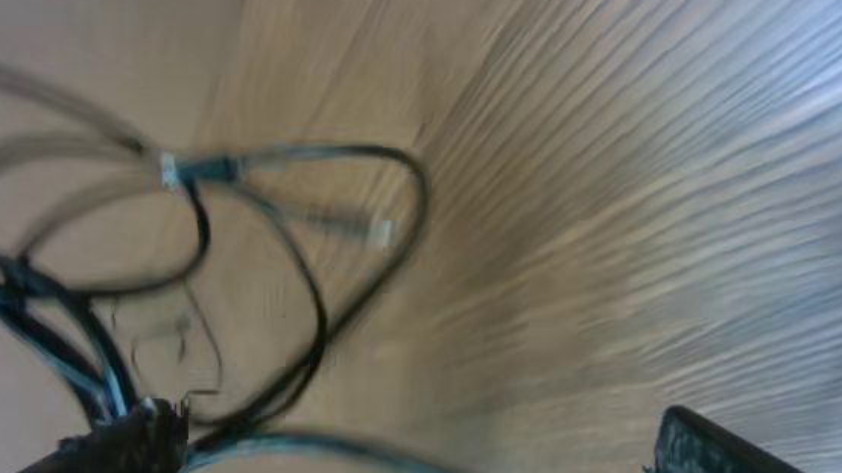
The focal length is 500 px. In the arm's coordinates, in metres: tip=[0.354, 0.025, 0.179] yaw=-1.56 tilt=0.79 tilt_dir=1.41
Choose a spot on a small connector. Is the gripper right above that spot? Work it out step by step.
Small connector: at (380, 230)
Going straight down, the gripper lands at: (725, 237)
Offset right in the picture ≈ -0.252 m
Offset up in the picture ≈ -0.047 m
Picture right, in the arm's axes = (cos(yaw), sin(yaw)) = (cos(-1.56), sin(-1.56)) = (0.011, -1.000)
Picture up, in the arm's axes = (-sin(yaw), cos(yaw)) = (1.000, 0.011)
Move = offset right × picture right + offset up × picture up = -0.252 × (0.011, -1.000) + (-0.047) × (1.000, 0.011) = (-0.050, 0.251) m
Target = tip + move = (0.354, 0.025) + (-0.050, 0.251) = (0.304, 0.276) m
Length of the move = √((-0.050)² + 0.251²) = 0.256 m
Lined up (within 0.02 m)? 0.256 ≥ 0.02, so no
